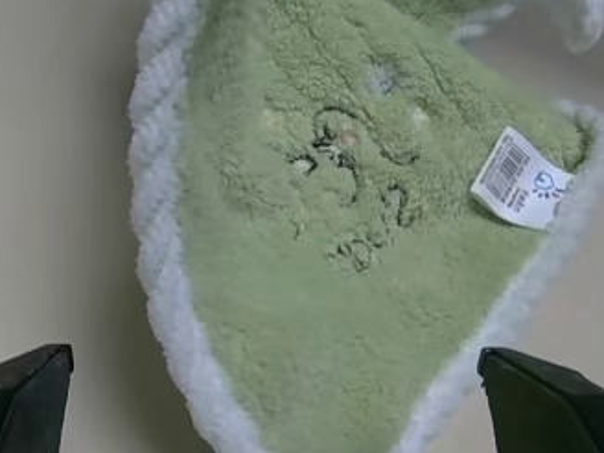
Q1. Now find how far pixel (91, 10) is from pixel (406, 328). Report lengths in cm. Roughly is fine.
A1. roughly 23 centimetres

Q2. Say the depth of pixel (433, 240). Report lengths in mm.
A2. Somewhere near 234 millimetres.

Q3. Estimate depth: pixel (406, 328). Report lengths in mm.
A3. 207 millimetres or so.

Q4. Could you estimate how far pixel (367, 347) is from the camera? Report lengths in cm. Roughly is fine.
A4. I'd estimate 20 centimetres.

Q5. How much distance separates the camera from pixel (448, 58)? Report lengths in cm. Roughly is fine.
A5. Looks like 25 centimetres.

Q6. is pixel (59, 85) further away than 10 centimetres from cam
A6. Yes.

